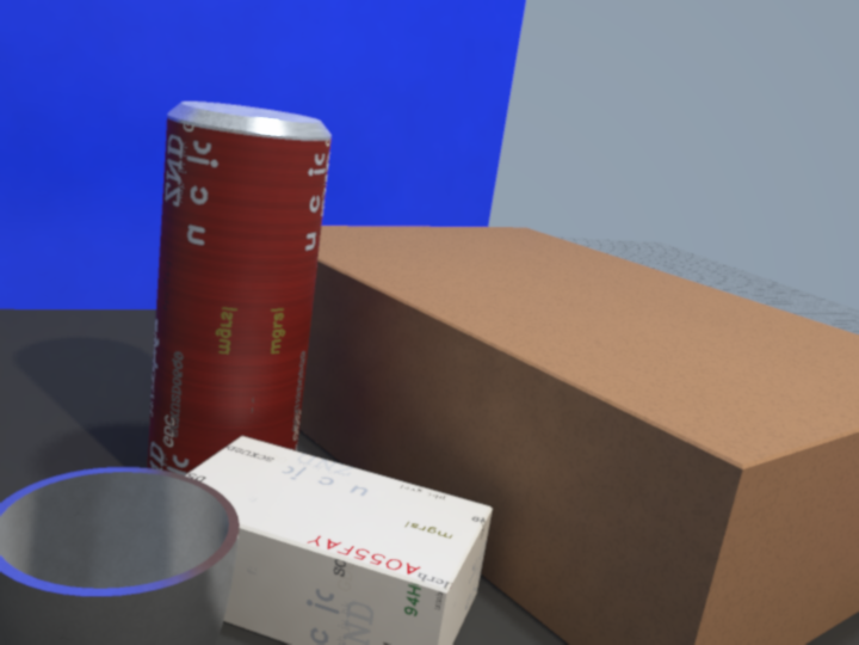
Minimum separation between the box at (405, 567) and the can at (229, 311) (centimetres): 0.3
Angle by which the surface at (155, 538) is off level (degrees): 84
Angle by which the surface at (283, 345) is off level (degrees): 90
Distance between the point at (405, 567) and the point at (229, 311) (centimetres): 10.2
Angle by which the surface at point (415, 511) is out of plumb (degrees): 90
